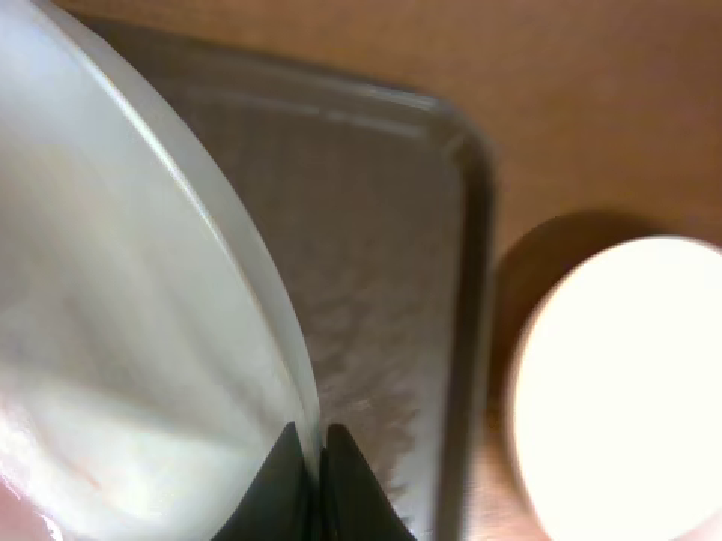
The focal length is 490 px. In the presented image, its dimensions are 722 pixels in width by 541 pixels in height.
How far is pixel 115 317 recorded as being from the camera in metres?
0.108

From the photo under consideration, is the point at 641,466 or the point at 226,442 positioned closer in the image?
the point at 226,442

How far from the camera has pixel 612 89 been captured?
12.52 inches

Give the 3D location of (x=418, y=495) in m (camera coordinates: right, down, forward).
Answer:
(0.029, 0.117, 0.256)

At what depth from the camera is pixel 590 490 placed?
11.12 inches

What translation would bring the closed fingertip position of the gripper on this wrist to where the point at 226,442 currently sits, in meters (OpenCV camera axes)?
(-0.022, 0.005, 0.016)

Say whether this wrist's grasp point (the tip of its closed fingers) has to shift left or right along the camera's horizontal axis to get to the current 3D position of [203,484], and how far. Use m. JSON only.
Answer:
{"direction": "left", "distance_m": 0.029}

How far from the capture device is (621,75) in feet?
1.053

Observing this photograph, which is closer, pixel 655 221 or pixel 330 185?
pixel 330 185

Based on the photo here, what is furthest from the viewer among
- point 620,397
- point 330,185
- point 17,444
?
point 620,397

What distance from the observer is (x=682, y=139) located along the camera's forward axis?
33.0 cm

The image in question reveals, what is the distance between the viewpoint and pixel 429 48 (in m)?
0.285

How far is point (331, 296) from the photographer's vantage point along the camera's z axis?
0.253 meters

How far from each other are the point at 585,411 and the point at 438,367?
0.300 feet

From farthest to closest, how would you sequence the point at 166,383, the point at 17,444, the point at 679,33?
1. the point at 679,33
2. the point at 17,444
3. the point at 166,383

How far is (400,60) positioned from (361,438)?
0.208 metres

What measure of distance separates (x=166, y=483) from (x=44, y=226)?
7.0cm

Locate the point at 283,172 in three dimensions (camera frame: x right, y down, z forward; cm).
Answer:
(-4.1, -5.1, 25.2)

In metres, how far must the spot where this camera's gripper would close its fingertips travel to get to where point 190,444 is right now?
0.038

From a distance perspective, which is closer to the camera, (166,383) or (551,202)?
(166,383)

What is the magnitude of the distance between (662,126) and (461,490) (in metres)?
0.257

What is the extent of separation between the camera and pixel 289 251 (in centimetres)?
24.8

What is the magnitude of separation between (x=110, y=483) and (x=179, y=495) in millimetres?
23

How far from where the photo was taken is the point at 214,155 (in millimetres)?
242

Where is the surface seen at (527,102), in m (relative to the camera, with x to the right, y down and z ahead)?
(0.098, -0.100, 0.300)

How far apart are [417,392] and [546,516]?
0.304 feet

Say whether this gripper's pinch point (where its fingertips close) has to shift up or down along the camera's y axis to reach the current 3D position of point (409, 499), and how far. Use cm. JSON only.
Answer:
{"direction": "down", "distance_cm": 8.4}
